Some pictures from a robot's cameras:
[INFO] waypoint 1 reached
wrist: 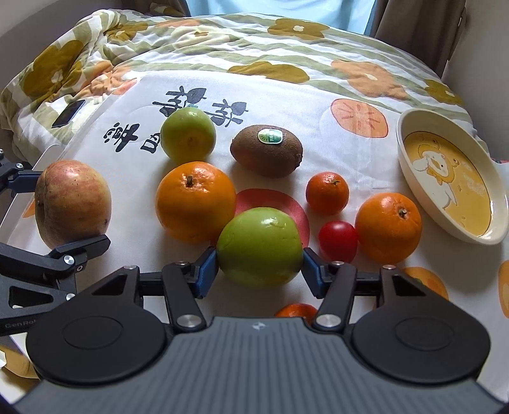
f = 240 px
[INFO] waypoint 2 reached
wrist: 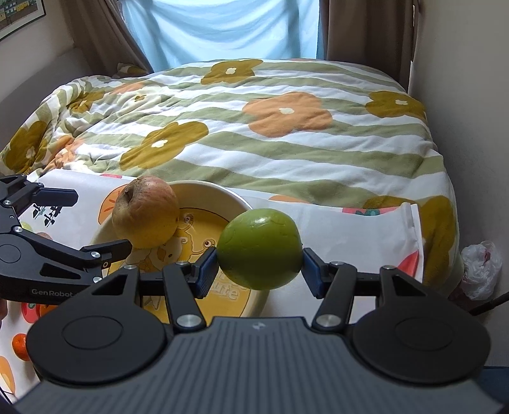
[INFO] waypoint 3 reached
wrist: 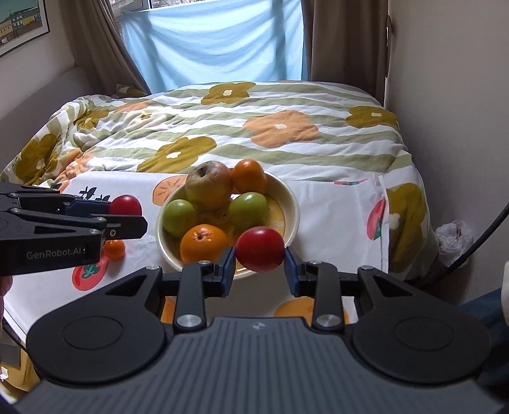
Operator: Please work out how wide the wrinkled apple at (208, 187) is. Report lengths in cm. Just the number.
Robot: 7
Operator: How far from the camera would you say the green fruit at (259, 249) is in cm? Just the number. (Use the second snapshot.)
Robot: 12
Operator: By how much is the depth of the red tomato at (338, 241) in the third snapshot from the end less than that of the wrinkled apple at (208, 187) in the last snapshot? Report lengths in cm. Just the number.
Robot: 16
